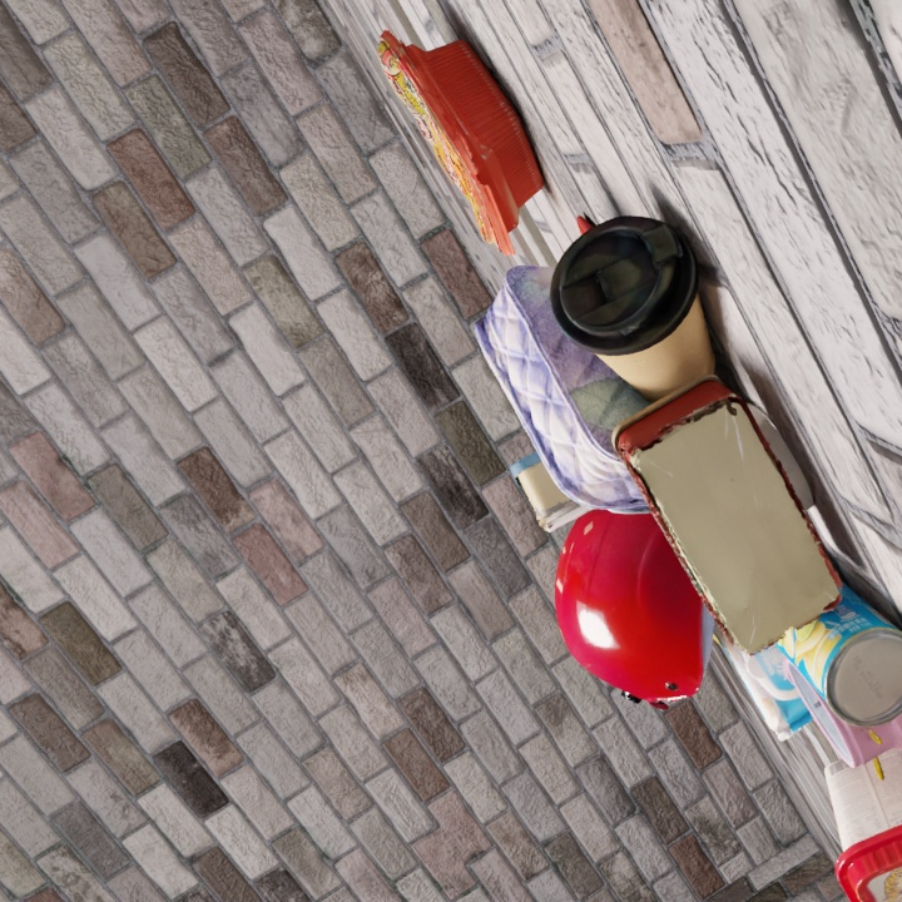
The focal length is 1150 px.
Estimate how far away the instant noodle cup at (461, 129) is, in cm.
104.8
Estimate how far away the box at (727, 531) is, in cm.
74.0
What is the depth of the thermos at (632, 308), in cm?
73.6
